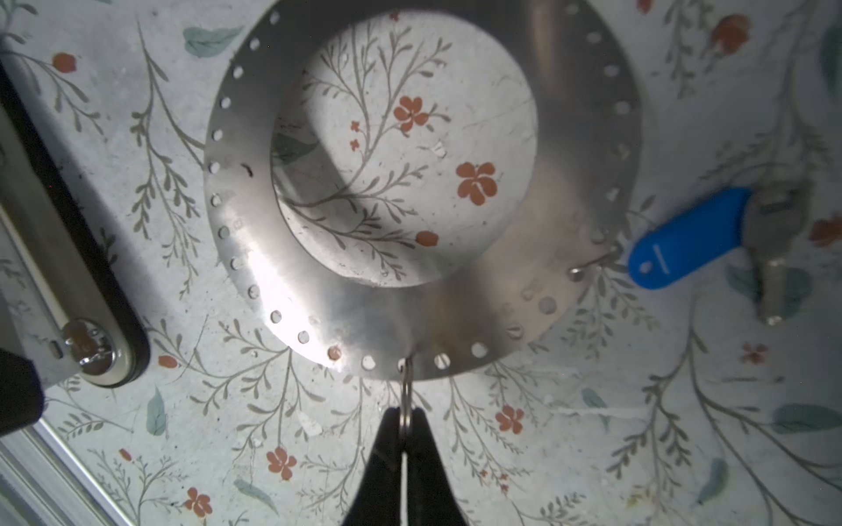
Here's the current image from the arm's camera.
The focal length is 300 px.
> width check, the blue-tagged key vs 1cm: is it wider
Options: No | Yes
Yes
